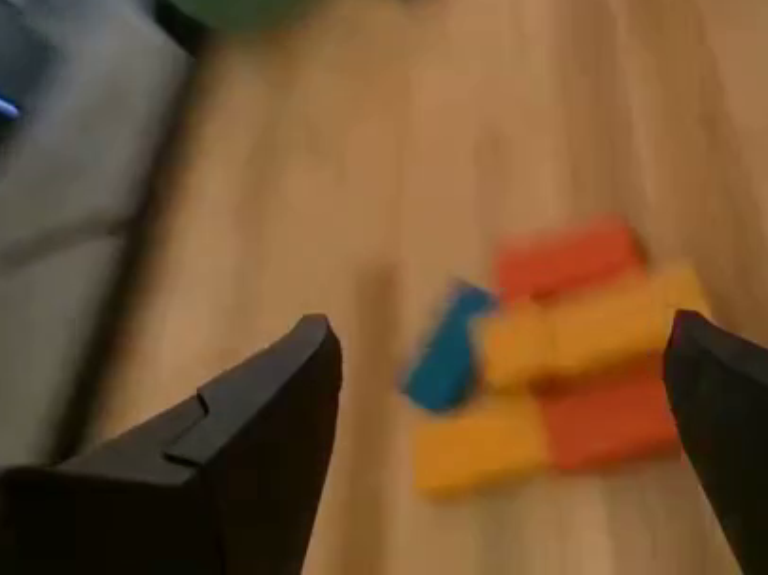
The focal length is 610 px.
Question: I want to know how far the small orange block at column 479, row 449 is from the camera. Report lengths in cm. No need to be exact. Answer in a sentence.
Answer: In camera coordinates, the small orange block at column 479, row 449 has a depth of 25 centimeters.

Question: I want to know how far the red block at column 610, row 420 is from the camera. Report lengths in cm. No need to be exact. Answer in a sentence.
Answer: In camera coordinates, the red block at column 610, row 420 has a depth of 23 centimeters.

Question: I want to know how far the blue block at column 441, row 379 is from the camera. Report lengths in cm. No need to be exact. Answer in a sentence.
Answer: In camera coordinates, the blue block at column 441, row 379 has a depth of 27 centimeters.

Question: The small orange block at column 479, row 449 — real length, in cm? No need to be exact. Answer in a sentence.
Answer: End to end, the small orange block at column 479, row 449 spans about 6 centimeters.

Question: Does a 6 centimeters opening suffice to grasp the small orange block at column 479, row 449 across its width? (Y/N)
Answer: Y

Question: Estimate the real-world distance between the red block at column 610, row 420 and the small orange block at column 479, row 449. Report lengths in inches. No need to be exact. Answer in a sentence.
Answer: The real-world distance between the red block at column 610, row 420 and the small orange block at column 479, row 449 is approximately 2 inches.

